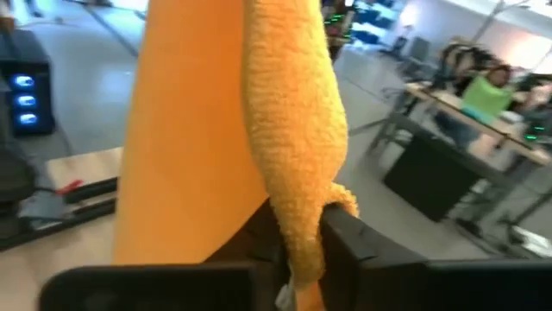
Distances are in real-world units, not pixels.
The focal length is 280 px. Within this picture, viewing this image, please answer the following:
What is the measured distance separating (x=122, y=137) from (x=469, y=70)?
311.4 centimetres

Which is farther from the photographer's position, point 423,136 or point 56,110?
point 423,136

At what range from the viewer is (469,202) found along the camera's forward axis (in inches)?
104.10

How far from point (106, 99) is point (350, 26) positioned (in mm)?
3188

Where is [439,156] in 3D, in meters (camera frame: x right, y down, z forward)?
(1.355, 0.014, 2.308)

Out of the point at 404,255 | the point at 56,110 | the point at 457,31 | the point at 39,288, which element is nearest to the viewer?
the point at 404,255

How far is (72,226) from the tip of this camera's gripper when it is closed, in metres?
0.547

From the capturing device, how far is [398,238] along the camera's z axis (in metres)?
2.115

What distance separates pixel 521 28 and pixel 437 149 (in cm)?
226.3

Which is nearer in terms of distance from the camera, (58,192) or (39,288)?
(39,288)

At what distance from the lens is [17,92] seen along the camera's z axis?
1.494m

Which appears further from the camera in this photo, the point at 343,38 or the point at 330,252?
the point at 343,38

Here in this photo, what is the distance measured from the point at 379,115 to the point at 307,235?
447.9 centimetres

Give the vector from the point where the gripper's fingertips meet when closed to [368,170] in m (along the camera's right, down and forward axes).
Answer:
(0.918, 0.135, 2.691)

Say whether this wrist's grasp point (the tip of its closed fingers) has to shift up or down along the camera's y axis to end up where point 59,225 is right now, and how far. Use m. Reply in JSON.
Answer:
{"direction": "down", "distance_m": 0.102}

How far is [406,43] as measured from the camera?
4.183m

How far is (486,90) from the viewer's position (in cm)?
245.1

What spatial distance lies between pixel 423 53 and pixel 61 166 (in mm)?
4600

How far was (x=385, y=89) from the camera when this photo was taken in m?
4.474

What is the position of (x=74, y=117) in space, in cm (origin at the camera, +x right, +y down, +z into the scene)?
(-143.6, -27.2, 199.2)

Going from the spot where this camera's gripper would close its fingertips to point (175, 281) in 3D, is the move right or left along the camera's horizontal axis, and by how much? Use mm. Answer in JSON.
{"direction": "left", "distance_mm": 23}

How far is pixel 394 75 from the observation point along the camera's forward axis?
14.489 ft

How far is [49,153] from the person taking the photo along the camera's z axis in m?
1.646

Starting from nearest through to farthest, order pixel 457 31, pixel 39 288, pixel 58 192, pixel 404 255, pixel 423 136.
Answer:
pixel 404 255, pixel 39 288, pixel 58 192, pixel 423 136, pixel 457 31

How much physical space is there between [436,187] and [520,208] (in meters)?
1.104

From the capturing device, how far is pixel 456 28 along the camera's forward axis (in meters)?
3.700

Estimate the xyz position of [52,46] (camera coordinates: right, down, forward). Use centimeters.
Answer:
(-215.0, -104.7, 267.9)
